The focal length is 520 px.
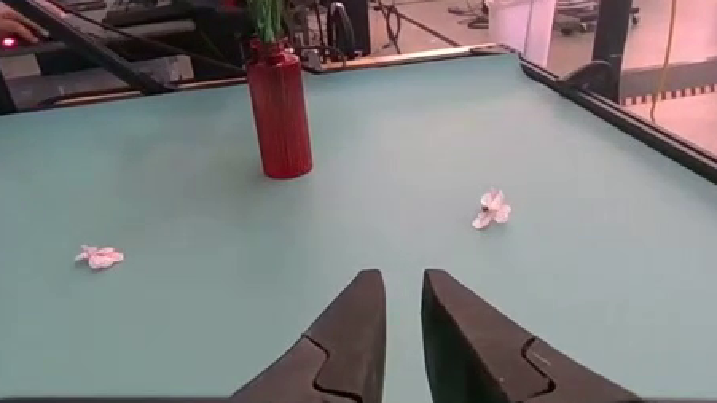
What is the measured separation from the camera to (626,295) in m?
0.334

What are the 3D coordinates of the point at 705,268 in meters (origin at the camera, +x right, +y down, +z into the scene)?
(0.239, 0.046, 0.352)

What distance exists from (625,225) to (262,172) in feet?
1.115

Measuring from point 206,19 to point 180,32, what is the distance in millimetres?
57

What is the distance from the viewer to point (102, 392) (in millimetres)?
295

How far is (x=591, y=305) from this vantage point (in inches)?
12.96

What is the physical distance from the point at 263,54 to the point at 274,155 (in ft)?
0.315

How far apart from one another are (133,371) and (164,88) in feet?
1.725

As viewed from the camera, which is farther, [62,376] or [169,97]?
[169,97]

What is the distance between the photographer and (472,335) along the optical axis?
0.075m

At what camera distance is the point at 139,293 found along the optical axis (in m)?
0.372

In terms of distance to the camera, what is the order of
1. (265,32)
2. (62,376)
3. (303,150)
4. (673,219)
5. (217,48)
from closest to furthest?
(62,376)
(673,219)
(265,32)
(303,150)
(217,48)

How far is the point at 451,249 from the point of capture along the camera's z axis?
0.394 meters

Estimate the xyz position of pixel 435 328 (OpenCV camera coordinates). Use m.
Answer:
(0.014, 0.023, 0.091)

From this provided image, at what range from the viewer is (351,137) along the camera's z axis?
59.6 centimetres

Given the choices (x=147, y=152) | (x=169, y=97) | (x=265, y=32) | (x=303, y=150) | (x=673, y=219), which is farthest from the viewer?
(x=169, y=97)

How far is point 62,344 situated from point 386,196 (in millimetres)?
276

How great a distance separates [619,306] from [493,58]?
0.576 metres

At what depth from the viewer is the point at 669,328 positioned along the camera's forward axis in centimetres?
30.6

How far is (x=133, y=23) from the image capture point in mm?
1040

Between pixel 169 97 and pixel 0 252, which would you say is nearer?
pixel 0 252

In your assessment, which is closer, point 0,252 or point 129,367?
point 129,367

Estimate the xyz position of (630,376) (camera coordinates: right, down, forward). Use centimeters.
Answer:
(14.8, 9.5, 27.7)
